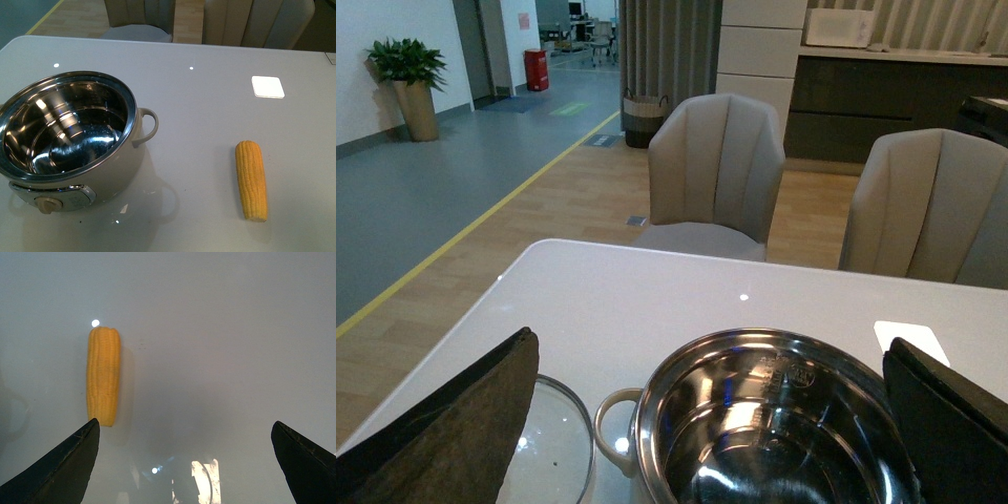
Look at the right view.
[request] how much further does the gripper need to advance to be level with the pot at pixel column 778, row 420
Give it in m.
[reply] 0.209 m
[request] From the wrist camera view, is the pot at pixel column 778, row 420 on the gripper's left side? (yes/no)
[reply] No
